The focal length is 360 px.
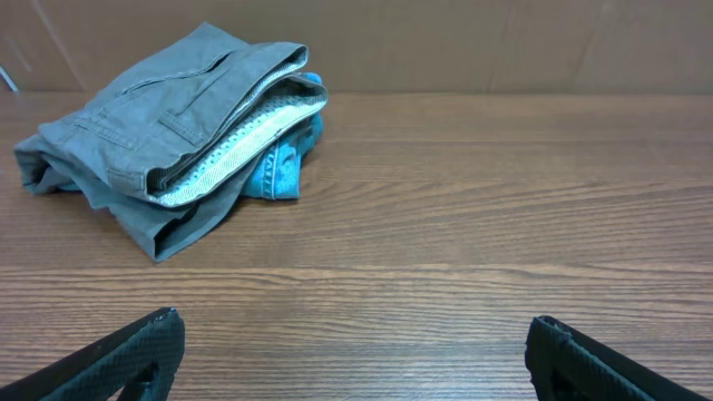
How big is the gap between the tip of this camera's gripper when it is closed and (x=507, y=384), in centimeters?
19.2

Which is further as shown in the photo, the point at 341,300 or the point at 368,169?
the point at 368,169

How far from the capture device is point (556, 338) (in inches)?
3.24

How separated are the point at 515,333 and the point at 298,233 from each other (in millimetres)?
201

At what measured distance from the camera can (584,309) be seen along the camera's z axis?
0.281 m

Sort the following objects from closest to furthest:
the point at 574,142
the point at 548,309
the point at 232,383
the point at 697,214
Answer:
the point at 232,383 → the point at 548,309 → the point at 697,214 → the point at 574,142

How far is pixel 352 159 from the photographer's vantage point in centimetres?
44.2

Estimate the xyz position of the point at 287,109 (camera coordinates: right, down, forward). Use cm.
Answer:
(-7.1, -9.3, 36.9)

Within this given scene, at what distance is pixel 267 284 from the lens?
29.6 centimetres

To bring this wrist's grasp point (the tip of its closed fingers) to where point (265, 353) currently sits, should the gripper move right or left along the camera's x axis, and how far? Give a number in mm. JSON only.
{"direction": "left", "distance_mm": 63}

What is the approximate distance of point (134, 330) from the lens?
7.7 centimetres

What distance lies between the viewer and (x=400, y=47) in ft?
1.835

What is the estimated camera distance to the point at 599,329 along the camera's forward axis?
0.877 ft

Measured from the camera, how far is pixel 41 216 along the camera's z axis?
1.161 feet

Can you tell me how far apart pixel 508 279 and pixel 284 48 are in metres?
0.296

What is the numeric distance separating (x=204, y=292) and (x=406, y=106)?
0.404 m

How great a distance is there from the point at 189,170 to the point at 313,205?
12.1 centimetres

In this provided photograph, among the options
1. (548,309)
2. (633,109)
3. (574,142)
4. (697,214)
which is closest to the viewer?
(548,309)

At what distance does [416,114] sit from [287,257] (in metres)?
0.324

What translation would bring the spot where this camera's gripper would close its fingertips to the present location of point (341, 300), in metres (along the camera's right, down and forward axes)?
(-0.012, 0.044, 0.190)

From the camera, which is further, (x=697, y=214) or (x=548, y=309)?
(x=697, y=214)

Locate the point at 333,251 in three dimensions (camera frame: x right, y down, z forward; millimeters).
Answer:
(-21, 45, 325)

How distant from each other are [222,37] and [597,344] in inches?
19.49

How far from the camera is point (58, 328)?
261 millimetres

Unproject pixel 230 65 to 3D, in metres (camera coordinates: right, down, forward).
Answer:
(-0.126, -0.135, 0.357)

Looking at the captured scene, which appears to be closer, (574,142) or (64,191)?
(64,191)

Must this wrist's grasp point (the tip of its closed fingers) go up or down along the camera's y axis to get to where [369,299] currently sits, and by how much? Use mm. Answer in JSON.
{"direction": "down", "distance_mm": 44}
